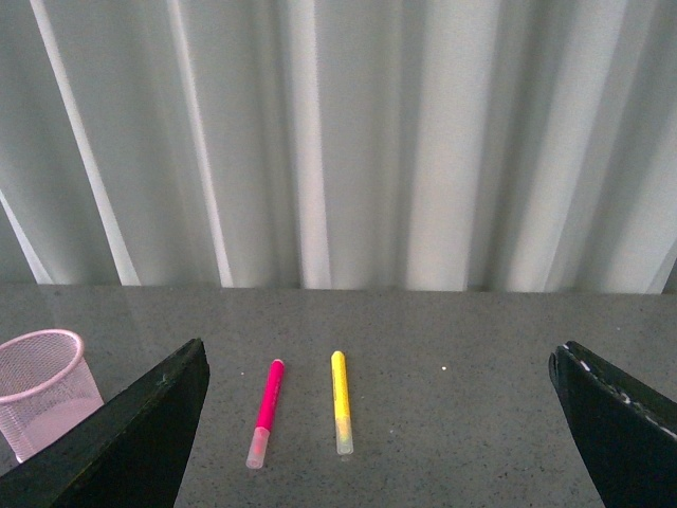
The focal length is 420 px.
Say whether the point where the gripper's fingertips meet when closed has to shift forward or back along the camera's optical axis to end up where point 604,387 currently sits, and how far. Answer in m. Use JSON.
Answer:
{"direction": "back", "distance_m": 0.020}

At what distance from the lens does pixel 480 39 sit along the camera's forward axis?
47.2 centimetres

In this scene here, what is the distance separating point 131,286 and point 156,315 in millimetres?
107

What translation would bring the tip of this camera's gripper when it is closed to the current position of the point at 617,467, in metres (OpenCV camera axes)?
(0.045, 0.017, -0.022)

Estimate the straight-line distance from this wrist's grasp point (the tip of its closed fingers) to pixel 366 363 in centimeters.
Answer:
42.0

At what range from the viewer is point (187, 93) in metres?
0.515

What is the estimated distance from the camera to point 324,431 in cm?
42.2

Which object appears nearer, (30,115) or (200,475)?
(200,475)

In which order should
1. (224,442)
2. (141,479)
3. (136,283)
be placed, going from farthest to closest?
(136,283), (224,442), (141,479)

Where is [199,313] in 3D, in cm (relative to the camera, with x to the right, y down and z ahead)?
(-20.1, 7.9, 60.6)

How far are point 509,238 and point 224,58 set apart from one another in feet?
1.526

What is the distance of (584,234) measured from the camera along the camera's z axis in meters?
0.630

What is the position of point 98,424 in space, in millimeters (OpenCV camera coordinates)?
(-40, 28, 70)

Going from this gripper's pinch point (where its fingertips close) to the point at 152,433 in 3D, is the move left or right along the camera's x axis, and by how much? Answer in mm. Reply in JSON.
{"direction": "left", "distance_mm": 42}

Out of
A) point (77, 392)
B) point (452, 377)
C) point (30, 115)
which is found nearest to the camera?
point (77, 392)

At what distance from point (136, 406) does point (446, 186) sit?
0.544m

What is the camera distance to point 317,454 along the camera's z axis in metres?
0.399

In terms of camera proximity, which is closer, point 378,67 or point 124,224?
point 378,67

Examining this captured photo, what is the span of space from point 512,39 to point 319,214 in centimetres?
32.1

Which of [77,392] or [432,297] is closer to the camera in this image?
[77,392]

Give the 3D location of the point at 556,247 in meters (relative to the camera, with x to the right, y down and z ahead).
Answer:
(0.307, -0.017, 0.590)

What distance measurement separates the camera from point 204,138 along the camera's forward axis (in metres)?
0.539

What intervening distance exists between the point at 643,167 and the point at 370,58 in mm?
389

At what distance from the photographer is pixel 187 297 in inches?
25.33

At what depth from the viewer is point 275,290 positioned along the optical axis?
660 millimetres

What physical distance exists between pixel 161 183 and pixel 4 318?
0.972 feet

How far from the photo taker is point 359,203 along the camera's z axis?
604 millimetres
